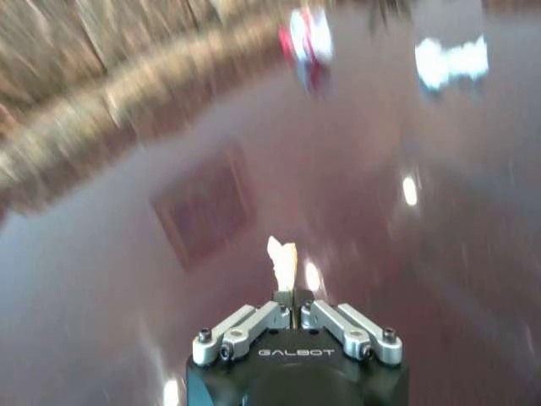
Operator: Depth comparison between point (194, 46) and point (498, 291): which is farther?
Robot: Point (194, 46) lies farther out.
Operator: In terms of depth, which comes first from the camera: point (101, 99) or point (401, 112)?
Robot: That would be point (401, 112).
Operator: How far away from the viewer does point (61, 44) sit? No need to be exact.
Robot: 1348 millimeters from the camera.
Operator: Give me the depth of point (281, 208). No need to be exact.
Robot: Maybe 345 millimeters.
Operator: Let me know the depth of point (195, 163). No need to be exact.
Robot: About 477 millimeters from the camera.
Operator: Distance from point (401, 112) to point (498, 291)? No need to be exact.
Robot: About 244 millimeters, straight-line.
